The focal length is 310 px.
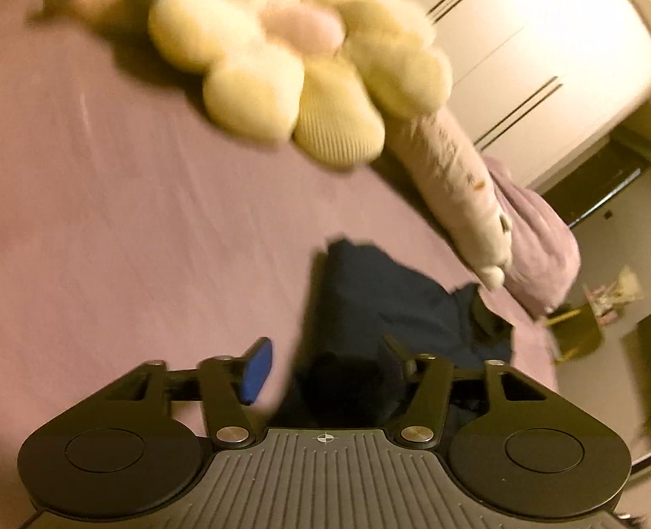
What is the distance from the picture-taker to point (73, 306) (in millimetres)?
160

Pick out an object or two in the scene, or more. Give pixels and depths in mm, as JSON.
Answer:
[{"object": "long plush toy", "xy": [458, 171], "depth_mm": 540}, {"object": "purple bed", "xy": [135, 209], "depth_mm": 230}, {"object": "yellow flower cushion", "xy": [290, 71], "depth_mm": 394}]

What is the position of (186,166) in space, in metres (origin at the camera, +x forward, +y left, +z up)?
(0.294, 0.144, 0.102)

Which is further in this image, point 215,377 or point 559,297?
point 559,297

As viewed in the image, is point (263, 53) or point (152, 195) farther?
point (263, 53)

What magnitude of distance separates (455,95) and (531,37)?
0.721 metres

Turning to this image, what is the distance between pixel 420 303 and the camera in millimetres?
351

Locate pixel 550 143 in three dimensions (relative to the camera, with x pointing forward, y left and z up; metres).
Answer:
(1.610, -1.526, 0.824)

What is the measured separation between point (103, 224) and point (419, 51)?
20.58 inches

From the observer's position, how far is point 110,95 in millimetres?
265

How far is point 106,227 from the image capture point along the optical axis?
0.667 feet

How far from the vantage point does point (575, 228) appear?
2510mm

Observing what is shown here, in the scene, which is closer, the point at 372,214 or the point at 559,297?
the point at 372,214

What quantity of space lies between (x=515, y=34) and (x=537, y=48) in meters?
0.171

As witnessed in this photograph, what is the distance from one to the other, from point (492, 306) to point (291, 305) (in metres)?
0.515

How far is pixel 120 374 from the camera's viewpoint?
0.160 metres

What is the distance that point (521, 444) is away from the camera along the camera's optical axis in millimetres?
49

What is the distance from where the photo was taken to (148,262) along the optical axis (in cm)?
21.6
